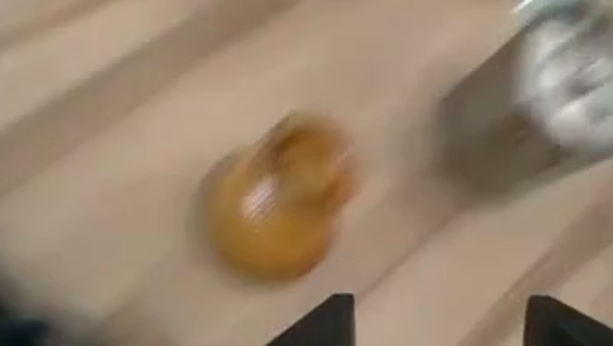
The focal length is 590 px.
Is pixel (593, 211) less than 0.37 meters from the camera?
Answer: yes
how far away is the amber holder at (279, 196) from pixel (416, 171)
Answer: About 0.074 meters apart.
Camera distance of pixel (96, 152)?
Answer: It's about 0.254 meters away.
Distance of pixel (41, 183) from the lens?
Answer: Roughly 0.248 meters.
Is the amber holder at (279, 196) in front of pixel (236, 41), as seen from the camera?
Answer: yes
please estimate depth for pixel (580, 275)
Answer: 0.270 meters or so.
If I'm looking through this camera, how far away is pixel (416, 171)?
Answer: I'd estimate 0.272 meters.
